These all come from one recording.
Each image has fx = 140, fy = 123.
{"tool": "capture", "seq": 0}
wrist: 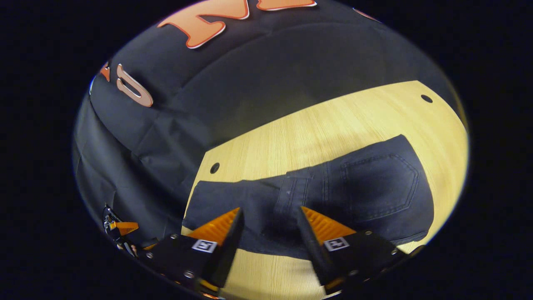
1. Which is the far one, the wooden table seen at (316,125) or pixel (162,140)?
Pixel (162,140)
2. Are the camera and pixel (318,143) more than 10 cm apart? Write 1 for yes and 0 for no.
1
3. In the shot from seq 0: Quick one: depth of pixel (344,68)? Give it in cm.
~25.7 cm
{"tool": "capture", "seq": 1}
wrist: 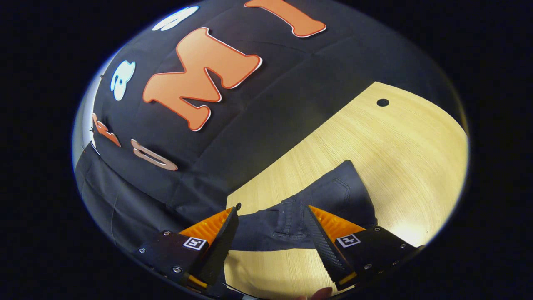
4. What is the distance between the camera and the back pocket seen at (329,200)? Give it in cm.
~26.9 cm
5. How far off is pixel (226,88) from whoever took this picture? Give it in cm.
~35.1 cm
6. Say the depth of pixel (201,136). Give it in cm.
~45.4 cm
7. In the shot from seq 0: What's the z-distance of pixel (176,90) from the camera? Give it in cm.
~29.7 cm
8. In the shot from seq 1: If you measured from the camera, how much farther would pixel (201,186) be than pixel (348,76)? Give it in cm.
~34.6 cm
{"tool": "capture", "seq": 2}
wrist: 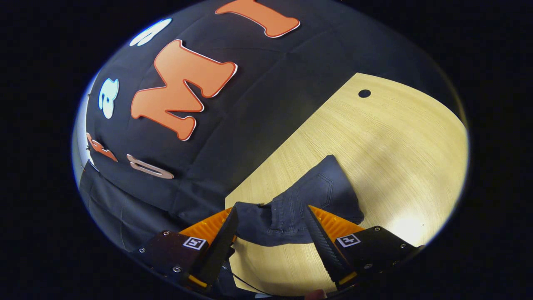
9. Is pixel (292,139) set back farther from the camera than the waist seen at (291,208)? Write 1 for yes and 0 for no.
1
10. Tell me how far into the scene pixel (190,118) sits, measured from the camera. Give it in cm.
~39.0 cm
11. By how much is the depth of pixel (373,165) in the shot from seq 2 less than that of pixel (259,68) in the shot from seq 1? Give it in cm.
7.7 cm
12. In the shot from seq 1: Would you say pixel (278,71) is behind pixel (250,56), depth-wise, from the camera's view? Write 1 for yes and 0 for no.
1
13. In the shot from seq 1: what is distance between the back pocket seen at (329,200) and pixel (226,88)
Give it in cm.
~45.2 cm
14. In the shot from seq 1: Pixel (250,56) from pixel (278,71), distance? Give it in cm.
~9.9 cm
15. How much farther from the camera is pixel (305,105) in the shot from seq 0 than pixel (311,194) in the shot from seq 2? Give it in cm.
8.4 cm
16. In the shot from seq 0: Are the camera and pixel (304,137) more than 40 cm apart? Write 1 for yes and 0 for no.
0
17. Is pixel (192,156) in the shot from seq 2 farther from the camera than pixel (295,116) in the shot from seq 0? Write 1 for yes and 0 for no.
1
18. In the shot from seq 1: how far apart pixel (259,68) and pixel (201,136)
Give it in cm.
~33.7 cm
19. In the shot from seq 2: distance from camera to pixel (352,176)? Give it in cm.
~28.7 cm
